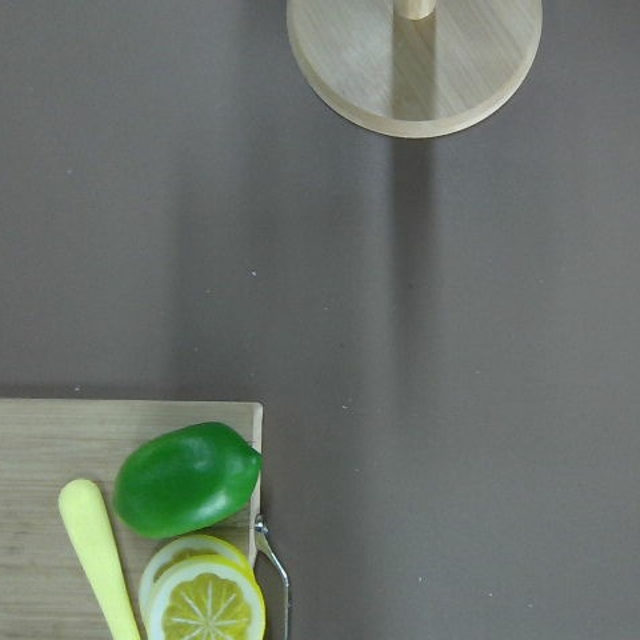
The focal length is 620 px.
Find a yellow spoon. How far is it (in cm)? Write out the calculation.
Position in the image: (82, 503)
Edges: (82, 567), (118, 556)
Apparent size = √((118 - 82)² + (567 - 556)²) = 38 px
Real size ≈ 1.8 cm
Depth = focal length × real size / apparent size = 620 × 1.8 / 38 = 29.4 cm
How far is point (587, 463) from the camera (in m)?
0.347
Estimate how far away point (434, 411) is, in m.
0.348
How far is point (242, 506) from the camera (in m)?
0.299
